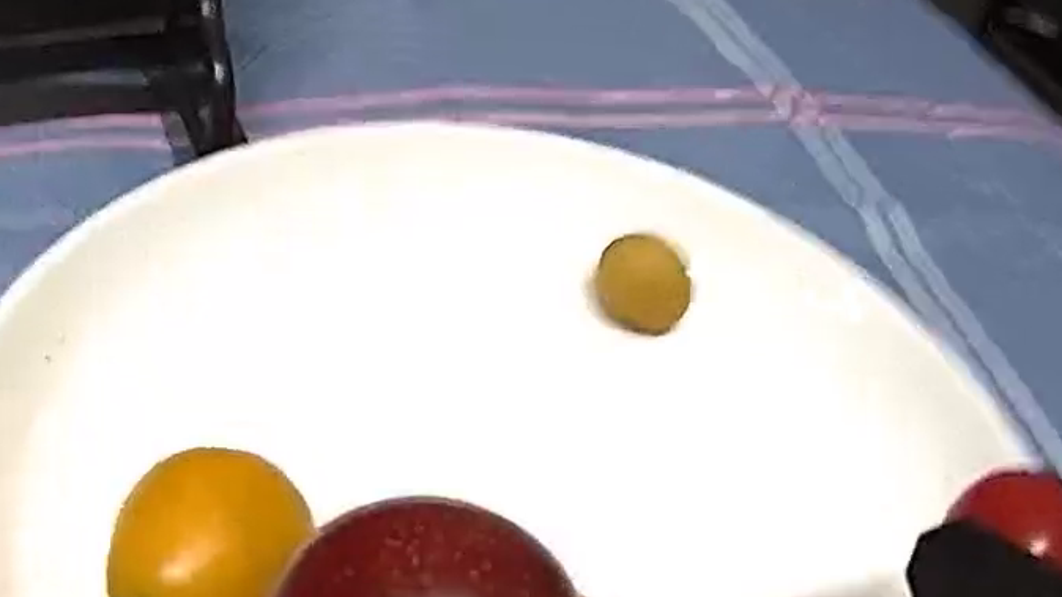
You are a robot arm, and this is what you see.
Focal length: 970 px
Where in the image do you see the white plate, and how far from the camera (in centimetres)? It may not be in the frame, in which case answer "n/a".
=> column 415, row 307, 24.8 cm
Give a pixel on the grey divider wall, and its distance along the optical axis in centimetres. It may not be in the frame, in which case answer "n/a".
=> n/a
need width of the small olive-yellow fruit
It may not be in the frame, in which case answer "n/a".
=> 2.7 cm
